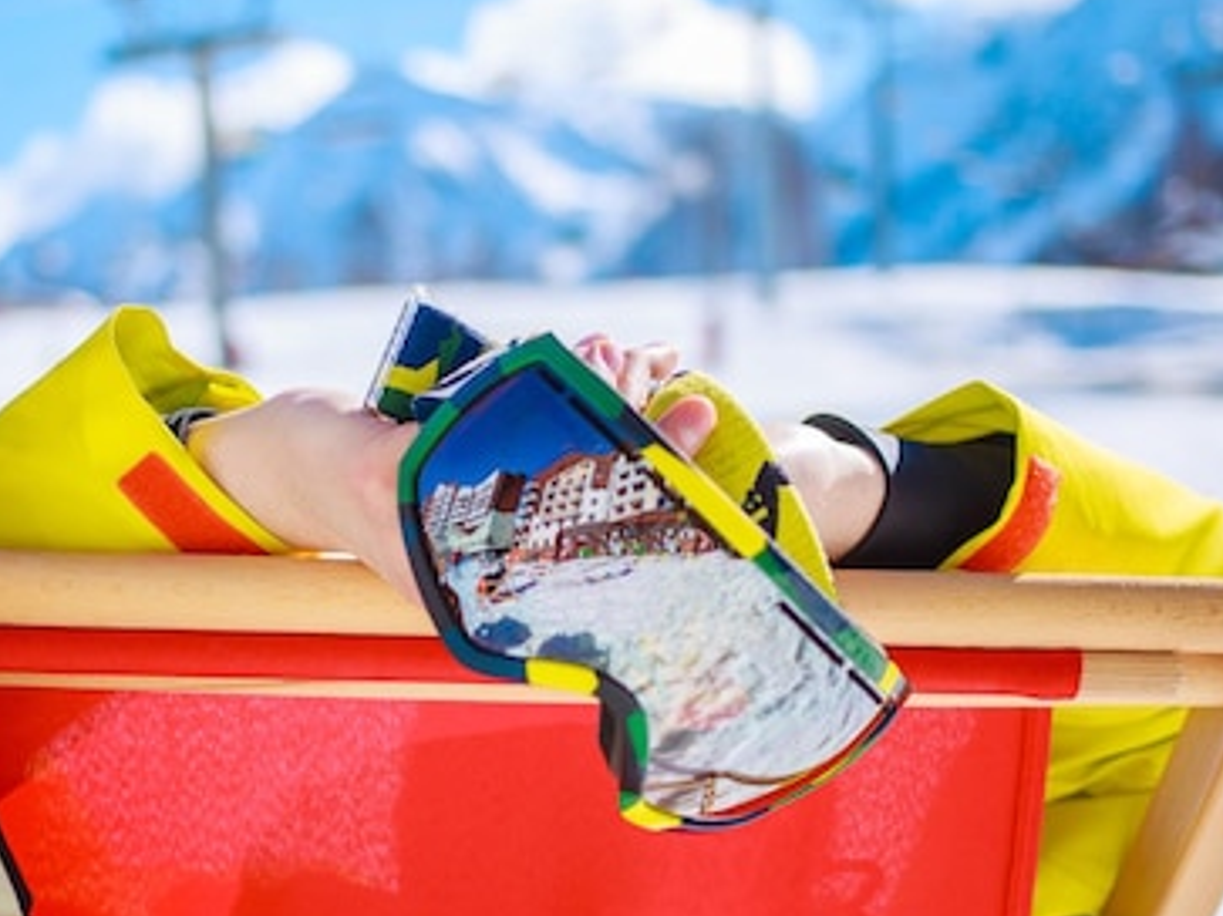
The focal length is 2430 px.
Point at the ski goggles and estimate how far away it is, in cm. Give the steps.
Location: (635, 591)
Edges: (426, 402), (823, 779)
Size in the image = √((823 - 426)² + (779 - 402)²) = 547 px
Physical size ≈ 18.2 cm
Depth = focal length × physical size / size in the image = 2430 × 18.2 / 547 = 80.9 cm
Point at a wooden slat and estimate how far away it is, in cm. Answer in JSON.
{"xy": [392, 617], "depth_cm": 84.7}
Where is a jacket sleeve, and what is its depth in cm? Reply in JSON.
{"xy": [85, 459], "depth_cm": 87.3}
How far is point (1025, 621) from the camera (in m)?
0.859
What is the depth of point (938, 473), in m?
0.890
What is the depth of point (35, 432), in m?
0.882
